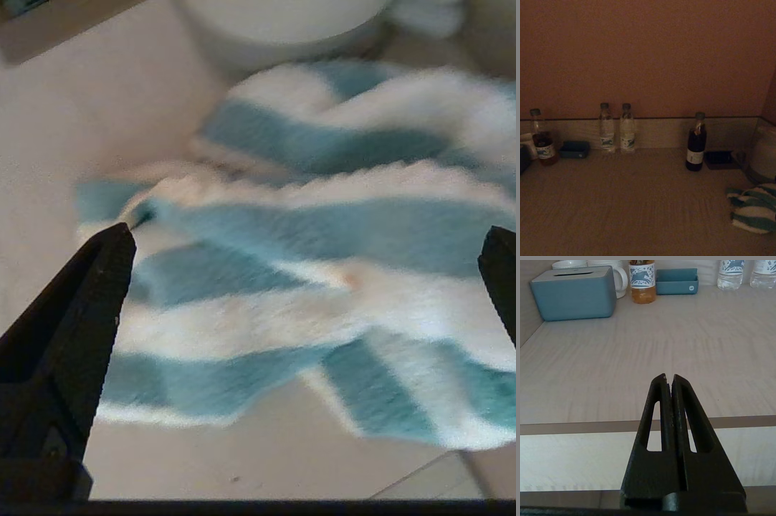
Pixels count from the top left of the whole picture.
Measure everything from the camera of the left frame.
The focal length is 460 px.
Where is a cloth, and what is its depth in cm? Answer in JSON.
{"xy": [358, 236], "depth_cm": 19.8}
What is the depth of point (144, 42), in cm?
32.8
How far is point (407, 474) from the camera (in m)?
0.236
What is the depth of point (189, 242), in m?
0.232
